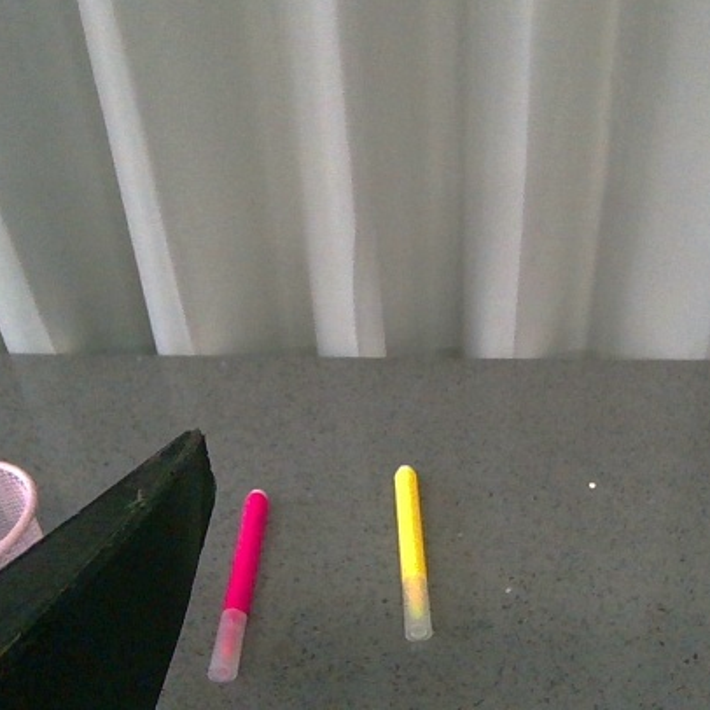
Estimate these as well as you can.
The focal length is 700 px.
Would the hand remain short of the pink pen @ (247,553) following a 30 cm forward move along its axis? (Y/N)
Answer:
N
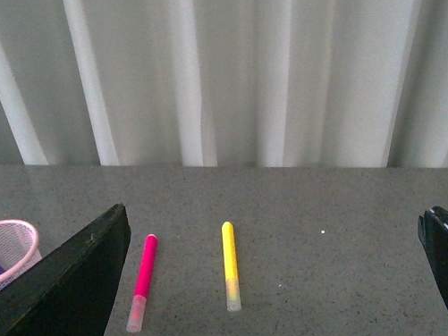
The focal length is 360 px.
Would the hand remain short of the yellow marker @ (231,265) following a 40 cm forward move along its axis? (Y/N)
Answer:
N
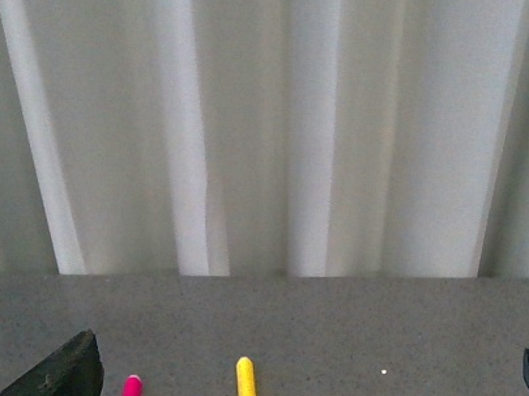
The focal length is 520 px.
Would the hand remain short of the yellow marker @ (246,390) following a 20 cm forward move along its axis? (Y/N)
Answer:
Y
